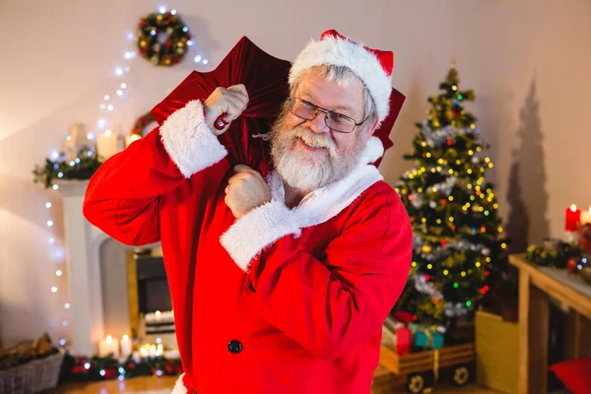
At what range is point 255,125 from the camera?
53.3 inches

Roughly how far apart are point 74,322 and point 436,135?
2.85m

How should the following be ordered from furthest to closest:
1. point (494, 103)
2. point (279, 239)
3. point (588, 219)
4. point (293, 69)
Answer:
point (494, 103)
point (588, 219)
point (293, 69)
point (279, 239)

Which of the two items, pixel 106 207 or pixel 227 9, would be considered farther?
pixel 227 9

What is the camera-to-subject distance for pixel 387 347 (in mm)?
3195

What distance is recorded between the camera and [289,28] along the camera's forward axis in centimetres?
370

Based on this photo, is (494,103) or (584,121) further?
(494,103)

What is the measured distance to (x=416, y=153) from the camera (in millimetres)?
3326

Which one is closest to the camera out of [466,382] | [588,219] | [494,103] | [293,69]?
[293,69]

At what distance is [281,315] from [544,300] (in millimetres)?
2169

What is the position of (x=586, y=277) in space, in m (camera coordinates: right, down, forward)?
(1.33, 0.37, 2.24)

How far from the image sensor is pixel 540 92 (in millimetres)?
3275

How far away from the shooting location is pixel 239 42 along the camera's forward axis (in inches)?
51.8

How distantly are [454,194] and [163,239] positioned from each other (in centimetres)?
232

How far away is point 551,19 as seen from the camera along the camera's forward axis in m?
3.14

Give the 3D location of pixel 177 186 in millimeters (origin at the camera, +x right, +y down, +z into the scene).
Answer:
(-285, -25, 1187)

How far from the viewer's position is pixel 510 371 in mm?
3082

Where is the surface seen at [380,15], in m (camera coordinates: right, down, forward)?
(0.66, -1.42, 3.82)

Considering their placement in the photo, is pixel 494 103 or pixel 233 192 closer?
pixel 233 192

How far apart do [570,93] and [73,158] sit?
3.25m

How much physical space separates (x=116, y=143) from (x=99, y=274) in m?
0.96

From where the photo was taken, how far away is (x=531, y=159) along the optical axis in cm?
343

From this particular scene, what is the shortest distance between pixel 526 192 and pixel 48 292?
358 centimetres
